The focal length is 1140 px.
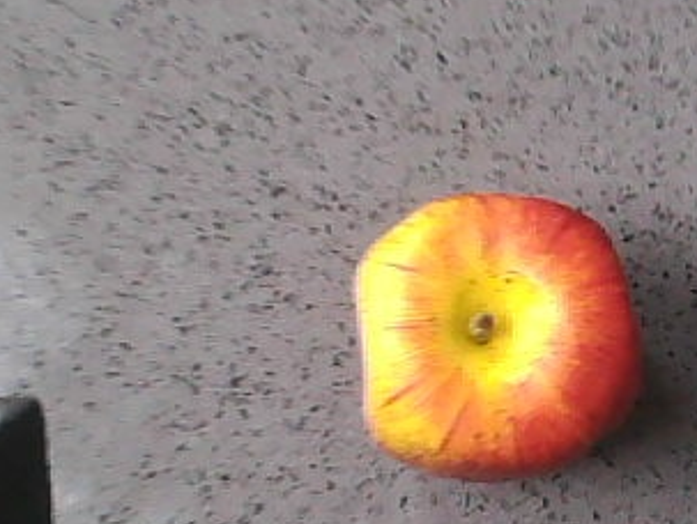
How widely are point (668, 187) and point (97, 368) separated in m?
0.17

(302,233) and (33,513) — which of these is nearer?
(33,513)

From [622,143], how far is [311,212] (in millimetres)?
90

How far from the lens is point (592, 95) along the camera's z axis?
31.8 cm

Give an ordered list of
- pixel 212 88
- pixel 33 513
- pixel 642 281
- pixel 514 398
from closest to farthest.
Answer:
pixel 33 513 → pixel 514 398 → pixel 642 281 → pixel 212 88

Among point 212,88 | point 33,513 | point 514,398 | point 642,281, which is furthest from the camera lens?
point 212,88

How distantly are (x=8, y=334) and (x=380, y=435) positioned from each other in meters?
0.13

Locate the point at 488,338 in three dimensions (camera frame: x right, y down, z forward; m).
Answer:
(0.031, 0.017, 0.248)

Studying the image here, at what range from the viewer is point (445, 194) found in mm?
318

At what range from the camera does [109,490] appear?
31.4 cm

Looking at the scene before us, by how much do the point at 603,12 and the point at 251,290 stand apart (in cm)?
12.9

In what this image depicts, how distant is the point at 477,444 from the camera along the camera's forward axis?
242mm

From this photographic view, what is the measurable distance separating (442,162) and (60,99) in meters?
0.11

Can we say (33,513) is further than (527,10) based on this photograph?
No

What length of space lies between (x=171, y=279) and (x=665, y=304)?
13.7 centimetres

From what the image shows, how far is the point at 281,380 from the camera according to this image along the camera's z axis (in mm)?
314

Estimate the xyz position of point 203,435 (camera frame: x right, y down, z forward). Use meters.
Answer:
(-0.038, 0.046, 0.313)

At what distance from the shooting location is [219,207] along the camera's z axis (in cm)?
32.6

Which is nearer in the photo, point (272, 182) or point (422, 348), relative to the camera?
point (422, 348)

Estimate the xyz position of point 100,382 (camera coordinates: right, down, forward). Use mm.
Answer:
(-67, 33, 321)

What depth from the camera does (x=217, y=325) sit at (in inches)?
12.58

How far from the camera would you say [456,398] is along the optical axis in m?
0.24

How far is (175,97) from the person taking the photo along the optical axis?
13.21 inches
